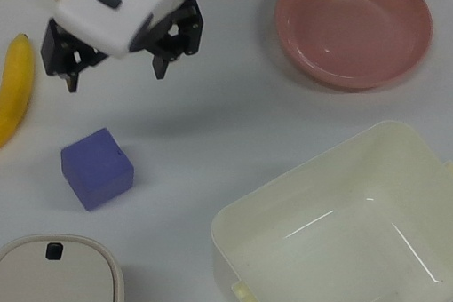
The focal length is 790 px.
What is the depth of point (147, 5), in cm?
60.1
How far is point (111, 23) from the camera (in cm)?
59.6
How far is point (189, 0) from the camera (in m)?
0.73
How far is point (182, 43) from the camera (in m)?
0.78
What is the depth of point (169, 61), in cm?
78.7
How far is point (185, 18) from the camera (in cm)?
73.1
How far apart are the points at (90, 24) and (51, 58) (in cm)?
13.0
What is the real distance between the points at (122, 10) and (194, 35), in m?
0.16
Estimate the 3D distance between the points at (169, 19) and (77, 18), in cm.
10.7
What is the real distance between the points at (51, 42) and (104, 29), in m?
0.13
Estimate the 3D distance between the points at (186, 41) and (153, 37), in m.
0.08
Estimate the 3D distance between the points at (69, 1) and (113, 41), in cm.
4.4
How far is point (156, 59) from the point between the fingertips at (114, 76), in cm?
4.7
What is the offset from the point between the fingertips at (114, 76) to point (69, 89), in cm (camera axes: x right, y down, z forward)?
-4.2, 1.6, -2.3
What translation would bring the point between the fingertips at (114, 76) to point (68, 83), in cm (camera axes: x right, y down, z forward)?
-4.3, 1.1, -2.6
